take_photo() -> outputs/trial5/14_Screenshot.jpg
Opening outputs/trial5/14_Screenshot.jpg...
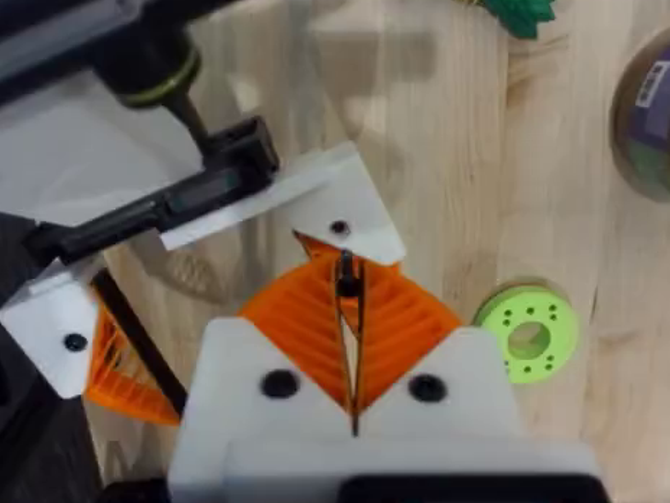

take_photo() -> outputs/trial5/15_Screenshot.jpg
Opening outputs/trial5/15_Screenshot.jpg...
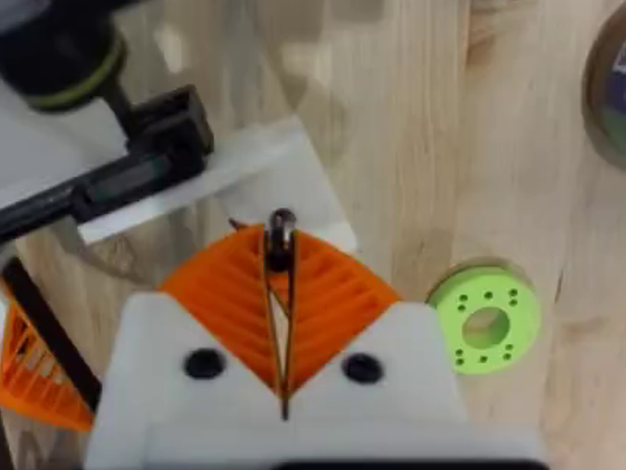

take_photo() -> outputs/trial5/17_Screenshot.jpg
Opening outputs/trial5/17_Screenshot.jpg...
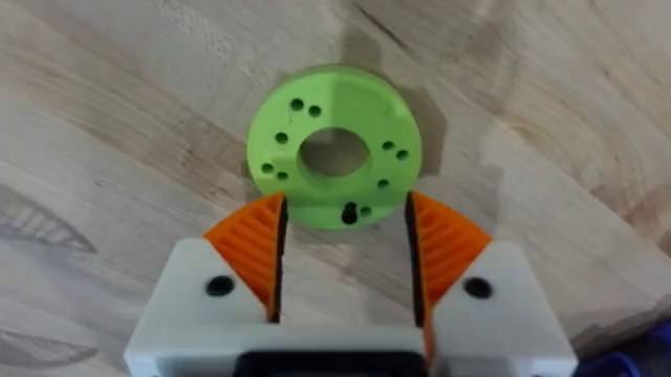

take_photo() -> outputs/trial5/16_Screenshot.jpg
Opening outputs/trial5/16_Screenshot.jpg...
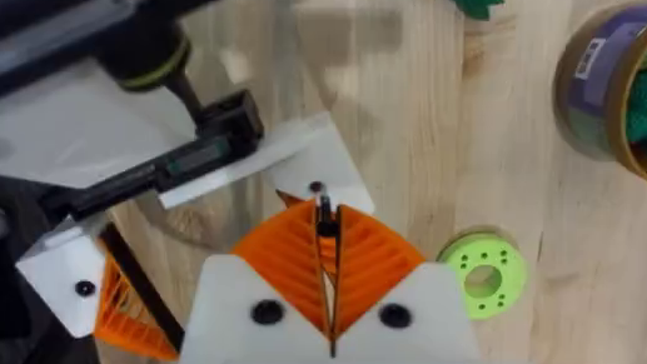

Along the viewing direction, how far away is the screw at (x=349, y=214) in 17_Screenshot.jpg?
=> Around 20.9 cm.
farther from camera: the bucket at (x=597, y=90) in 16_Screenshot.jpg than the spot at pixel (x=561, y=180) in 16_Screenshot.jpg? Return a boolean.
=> False
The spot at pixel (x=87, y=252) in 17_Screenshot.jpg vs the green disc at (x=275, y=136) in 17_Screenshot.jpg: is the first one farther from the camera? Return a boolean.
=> True
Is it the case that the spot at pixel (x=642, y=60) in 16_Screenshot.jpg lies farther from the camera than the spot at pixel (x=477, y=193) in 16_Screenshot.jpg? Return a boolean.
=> False
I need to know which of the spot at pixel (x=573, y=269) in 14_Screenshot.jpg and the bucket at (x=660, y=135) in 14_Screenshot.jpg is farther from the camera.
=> The farther one is the spot at pixel (x=573, y=269) in 14_Screenshot.jpg.
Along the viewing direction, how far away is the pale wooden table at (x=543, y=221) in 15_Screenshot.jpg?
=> I'd estimate 43.9 cm.
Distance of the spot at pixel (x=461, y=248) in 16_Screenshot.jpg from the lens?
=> Looks like 43.0 cm.
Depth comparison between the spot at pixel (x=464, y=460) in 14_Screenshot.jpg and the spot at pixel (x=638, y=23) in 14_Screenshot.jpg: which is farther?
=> My answer is the spot at pixel (x=638, y=23) in 14_Screenshot.jpg.
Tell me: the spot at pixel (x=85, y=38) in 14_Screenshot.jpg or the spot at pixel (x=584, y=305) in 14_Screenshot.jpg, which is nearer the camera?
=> It looks like the spot at pixel (x=85, y=38) in 14_Screenshot.jpg is nearer.
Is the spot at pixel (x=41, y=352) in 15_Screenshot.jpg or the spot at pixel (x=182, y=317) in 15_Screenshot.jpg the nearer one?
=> The spot at pixel (x=182, y=317) in 15_Screenshot.jpg is closer.
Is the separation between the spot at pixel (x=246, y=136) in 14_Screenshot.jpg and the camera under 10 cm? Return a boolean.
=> False
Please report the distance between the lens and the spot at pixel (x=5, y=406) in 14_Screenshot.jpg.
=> Roughly 146.8 cm.
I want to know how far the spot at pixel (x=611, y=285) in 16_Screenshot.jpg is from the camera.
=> Roughly 48.2 cm from the viewpoint.
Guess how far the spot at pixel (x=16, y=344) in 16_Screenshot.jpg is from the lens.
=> Roughly 143.3 cm.
